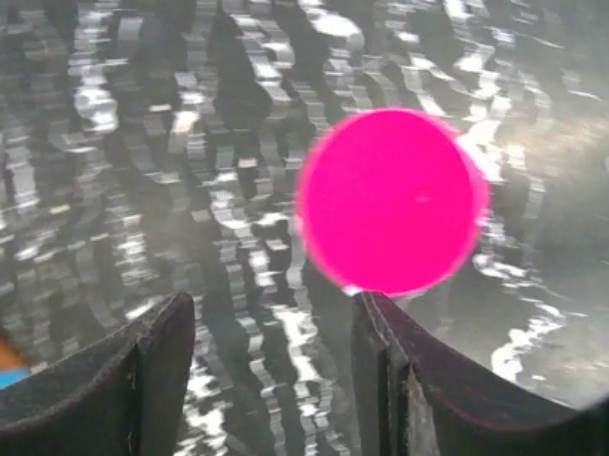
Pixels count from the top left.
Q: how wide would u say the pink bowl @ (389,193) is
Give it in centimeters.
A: 8.3 centimeters
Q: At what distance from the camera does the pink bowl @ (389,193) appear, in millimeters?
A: 261 millimeters
